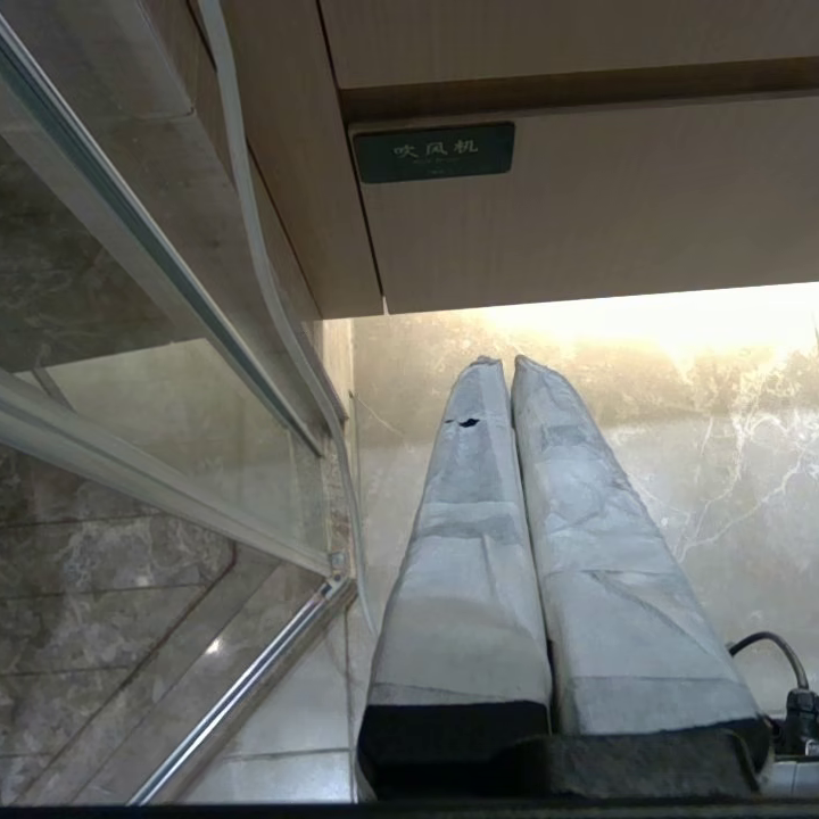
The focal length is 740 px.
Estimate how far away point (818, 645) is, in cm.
82.2
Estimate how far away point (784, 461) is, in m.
0.88
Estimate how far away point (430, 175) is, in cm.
48.5
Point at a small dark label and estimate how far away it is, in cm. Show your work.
Location: (432, 151)
Endpoints: (355, 160), (513, 146)
Span in pixels = sqrt((513 - 355)**2 + (160 - 146)**2) = 159 px
Actual span ~ 9.9 cm
Distance = focal length * actual span / span in pixels = 740 * 9.9 / 159 = 46.1 cm
